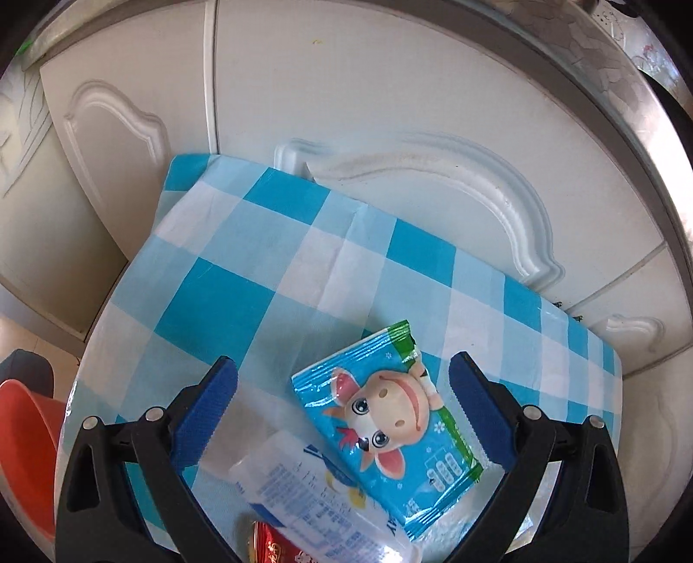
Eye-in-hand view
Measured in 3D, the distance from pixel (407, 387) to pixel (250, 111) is 0.211 meters.
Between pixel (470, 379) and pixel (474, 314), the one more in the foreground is pixel (470, 379).
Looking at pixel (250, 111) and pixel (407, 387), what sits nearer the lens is pixel (407, 387).
